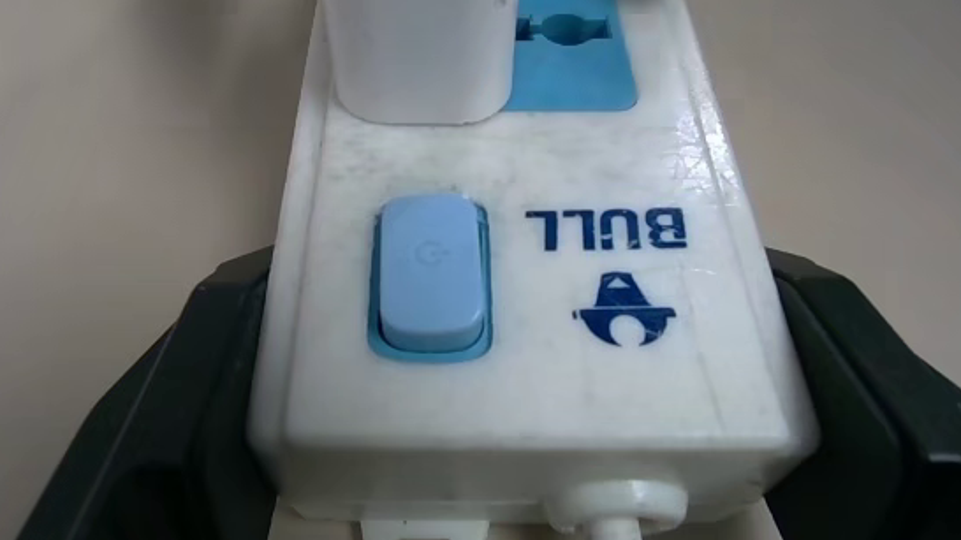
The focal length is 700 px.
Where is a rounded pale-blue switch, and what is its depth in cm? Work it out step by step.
Pixel: (430, 277)
Endpoints: (379, 273), (483, 273)
Apparent size = 483 - 379 = 104 px
Real size ~ 1.1 cm
Depth = focal length * real size / apparent size = 700 * 1.1 / 104 = 7.4 cm
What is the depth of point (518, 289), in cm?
7.5
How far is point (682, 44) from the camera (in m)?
0.098
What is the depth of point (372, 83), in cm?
8.4
